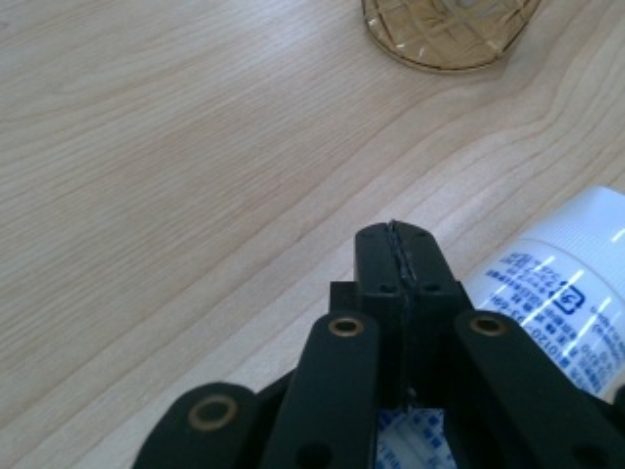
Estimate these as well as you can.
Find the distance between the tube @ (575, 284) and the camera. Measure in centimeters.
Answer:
Depth: 8.9 cm.
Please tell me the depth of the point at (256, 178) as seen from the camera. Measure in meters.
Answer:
Somewhere near 0.152 m.
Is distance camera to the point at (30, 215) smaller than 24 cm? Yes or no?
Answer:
Yes.
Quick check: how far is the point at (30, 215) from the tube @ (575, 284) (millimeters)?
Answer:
Best guess: 166 mm.
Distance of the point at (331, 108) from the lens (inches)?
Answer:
The depth is 6.5 in.
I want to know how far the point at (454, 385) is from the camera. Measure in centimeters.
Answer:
Looks like 7.3 cm.
